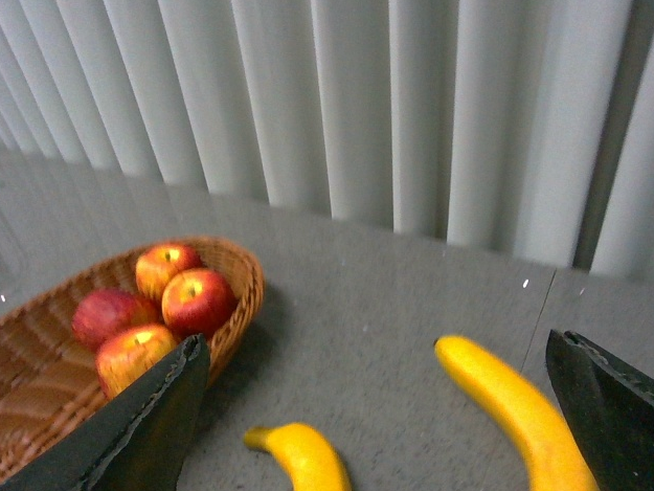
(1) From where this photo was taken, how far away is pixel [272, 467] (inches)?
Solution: Around 13 in.
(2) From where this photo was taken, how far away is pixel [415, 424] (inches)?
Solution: Around 13 in.
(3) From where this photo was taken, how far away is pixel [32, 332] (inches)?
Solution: Around 17 in.
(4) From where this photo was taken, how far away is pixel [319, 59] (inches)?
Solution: Around 21 in.
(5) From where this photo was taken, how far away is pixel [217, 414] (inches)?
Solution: Around 15 in.
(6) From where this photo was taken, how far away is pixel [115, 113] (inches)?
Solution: Around 33 in.
